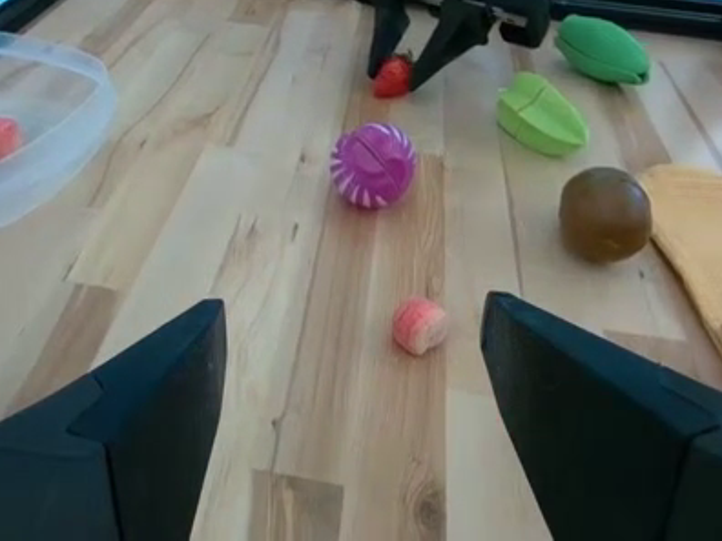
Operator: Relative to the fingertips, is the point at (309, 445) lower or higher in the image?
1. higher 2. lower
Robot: 2. lower
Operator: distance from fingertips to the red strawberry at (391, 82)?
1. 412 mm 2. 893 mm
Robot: 1. 412 mm
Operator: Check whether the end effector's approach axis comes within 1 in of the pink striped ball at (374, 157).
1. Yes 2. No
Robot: 2. No
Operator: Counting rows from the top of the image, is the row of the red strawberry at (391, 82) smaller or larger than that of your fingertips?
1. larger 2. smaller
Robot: 2. smaller
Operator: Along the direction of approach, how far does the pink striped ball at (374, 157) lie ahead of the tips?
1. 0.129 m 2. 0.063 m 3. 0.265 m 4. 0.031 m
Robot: 3. 0.265 m
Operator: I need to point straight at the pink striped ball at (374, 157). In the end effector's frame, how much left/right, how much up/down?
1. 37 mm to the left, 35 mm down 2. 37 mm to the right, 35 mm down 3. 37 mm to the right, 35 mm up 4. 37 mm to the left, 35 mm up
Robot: 2. 37 mm to the right, 35 mm down
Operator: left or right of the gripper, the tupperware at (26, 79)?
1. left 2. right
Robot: 1. left
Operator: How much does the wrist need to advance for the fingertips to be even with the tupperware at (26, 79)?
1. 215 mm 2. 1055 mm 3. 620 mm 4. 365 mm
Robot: 4. 365 mm
